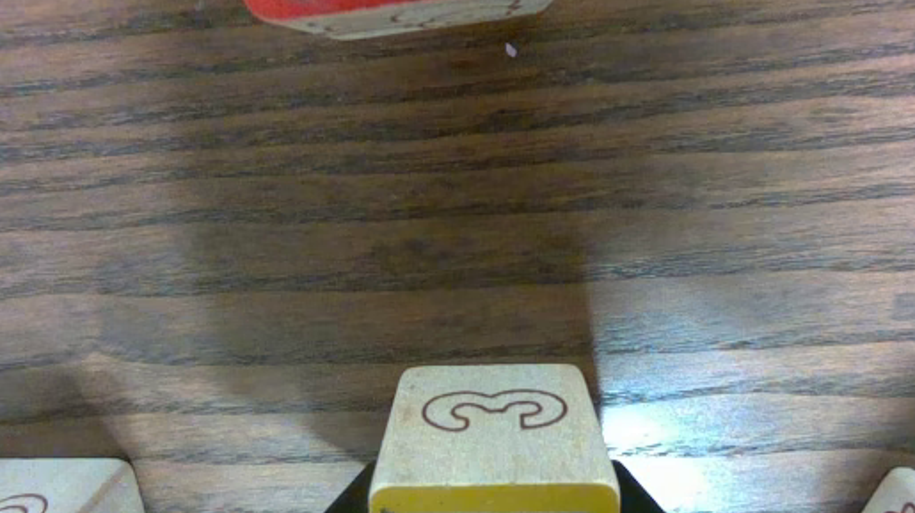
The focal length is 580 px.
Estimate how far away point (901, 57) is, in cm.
7.8
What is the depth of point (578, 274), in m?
0.088
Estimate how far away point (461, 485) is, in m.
0.067
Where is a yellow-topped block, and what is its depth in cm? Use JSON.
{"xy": [493, 492], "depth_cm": 6.7}
